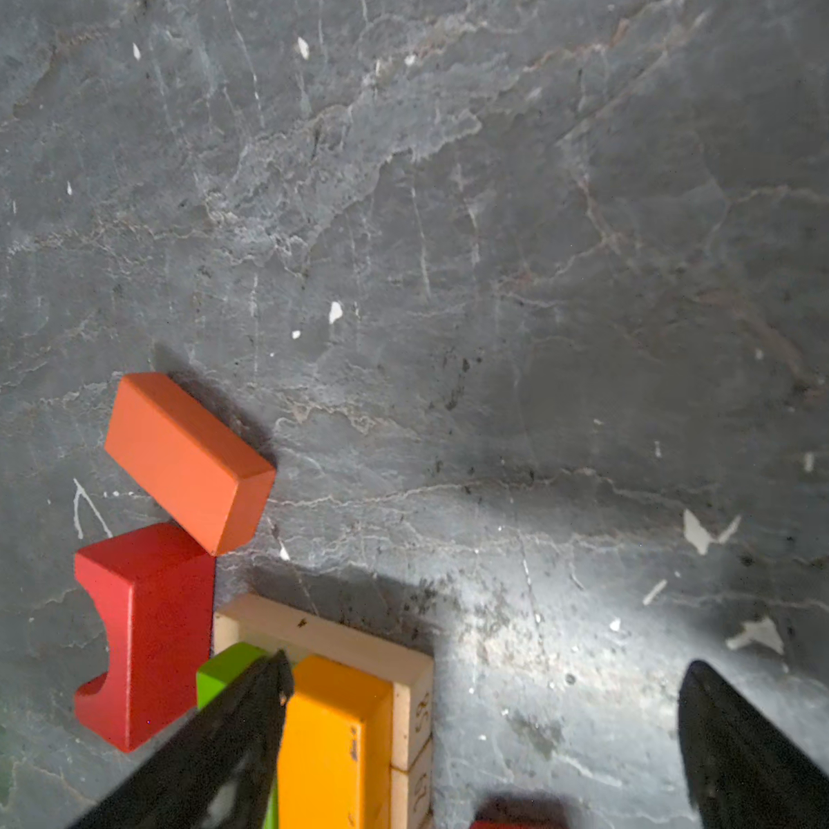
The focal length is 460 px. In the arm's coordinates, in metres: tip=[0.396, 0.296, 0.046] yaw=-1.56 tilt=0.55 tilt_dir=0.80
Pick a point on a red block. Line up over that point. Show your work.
Red block: at (144, 574)
Spot straight below the gripper: (526, 605)
Offset right in the picture ≈ -0.118 m
Offset up in the picture ≈ -0.001 m
Picture right, in the arm's axes = (cos(yaw), sin(yaw)) = (cos(-1.56), sin(-1.56)) = (0.011, -1.000)
Picture up, in the arm's axes = (-sin(yaw), cos(yaw)) = (1.000, 0.011)
Move = offset right × picture right + offset up × picture up = -0.118 × (0.011, -1.000) + (-0.001) × (1.000, 0.011) = (-0.002, 0.118) m
Target = tip + move = (0.396, 0.296) + (-0.002, 0.118) = (0.394, 0.414) m
Length of the move = √((-0.002)² + 0.118²) = 0.118 m
Lined up to begin with (within 0.02 m)? 0.118 ≥ 0.02, so no
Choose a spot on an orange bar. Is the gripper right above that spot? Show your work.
Orange bar: at (333, 767)
Spot straight below the gripper: (526, 605)
Offset right in the picture ≈ -0.043 m
Offset up in the picture ≈ -0.037 m
Picture right, in the arm's axes = (cos(yaw), sin(yaw)) = (cos(-1.56), sin(-1.56)) = (0.011, -1.000)
Picture up, in the arm's axes = (-sin(yaw), cos(yaw)) = (1.000, 0.011)
Move = offset right × picture right + offset up × picture up = -0.043 × (0.011, -1.000) + (-0.037) × (1.000, 0.011) = (-0.037, 0.043) m
Target = tip + move = (0.396, 0.296) + (-0.037, 0.043) = (0.359, 0.339) m
Length of the move = √((-0.037)² + 0.043²) = 0.057 m
Lined up (within 0.02 m)? 0.057 ≥ 0.02, so no
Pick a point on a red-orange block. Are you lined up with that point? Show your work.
Red-orange block: at (181, 453)
Spot straight below the gripper: (526, 605)
Offset right in the picture ≈ -0.109 m
Offset up in the picture ≈ 0.035 m
Picture right, in the arm's axes = (cos(yaw), sin(yaw)) = (cos(-1.56), sin(-1.56)) = (0.011, -1.000)
Picture up, in the arm's axes = (-sin(yaw), cos(yaw)) = (1.000, 0.011)
Move = offset right × picture right + offset up × picture up = -0.109 × (0.011, -1.000) + 0.035 × (1.000, 0.011) = (0.034, 0.109) m
Target = tip + move = (0.396, 0.296) + (0.034, 0.109) = (0.430, 0.405) m
Length of the move = √(0.034² + 0.109²) = 0.114 m
Lined up (within 0.02 m)? 0.114 ≥ 0.02, so no
